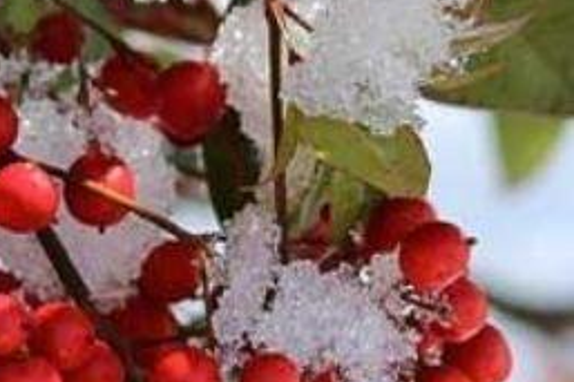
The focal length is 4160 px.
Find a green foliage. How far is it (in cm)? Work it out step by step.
Position in the image: (360, 153)
Endpoints: (287, 130), (429, 173)
Span in the image = sqrt((429 - 287)^2 + (173 - 130)^2) = 148 px
True span ≈ 1.4 cm
Depth = focal length * true span / span in the image = 4160 * 1.4 / 148 = 39.4 cm
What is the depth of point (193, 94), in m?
0.434
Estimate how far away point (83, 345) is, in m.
0.399
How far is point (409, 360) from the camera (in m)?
0.413
